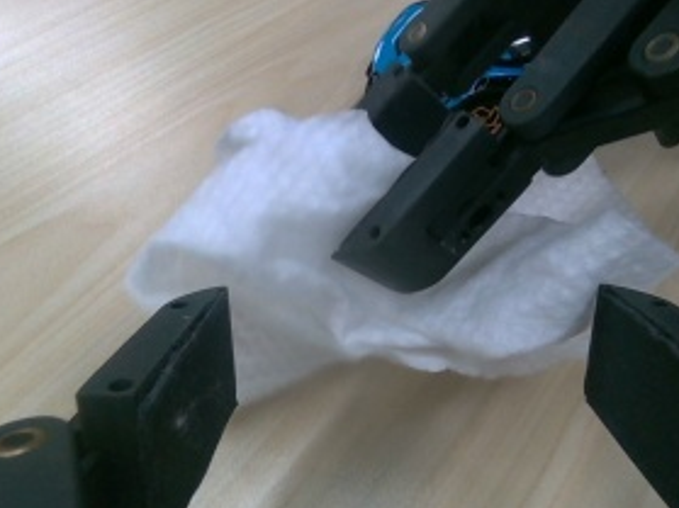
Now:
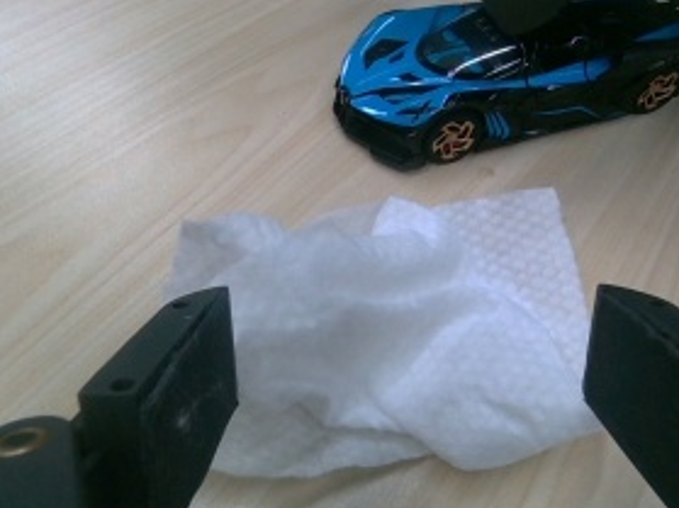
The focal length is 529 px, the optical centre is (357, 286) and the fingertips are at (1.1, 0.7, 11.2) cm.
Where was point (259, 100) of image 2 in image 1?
[294, 85]
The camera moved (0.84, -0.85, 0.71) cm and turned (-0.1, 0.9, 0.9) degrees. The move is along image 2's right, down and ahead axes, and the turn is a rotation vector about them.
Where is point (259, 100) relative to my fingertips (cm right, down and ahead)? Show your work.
Same point in image 1: (294, 85)
Lens distortion: small
Corrected for the turn = (294, 85) rotated by (0.1, -0.9, -0.9) degrees = (282, 85)
Shift in x = 282 - 259 = 23 px
Pixels from centre = 282 - 357 = -75 px
Depth = (focal length * move right - pixels from centre * move ahead) / shift = (529 * 0.84 - (-75) * 0.71) / 23 = (444.36 - (-53.25)) / 23 = 497.61 / 23 = 21.6 cm
Right of the camera = (x - centre x) * depth / focal length = (259 - 357) * 21.6 / 529 = -4.0 cm
Down from the camera = (y - centre y) * depth / focal length = (100 - 286) * 21.6 / 529 = -7.6 cm
From the fingertips = (right, down, depth) - fingertips = (-4.0, -7.6, 21.6) - (1.1, 0.7, 11.2) = (-5.1, -8.3, 10.4) cm
Between the fingers? no
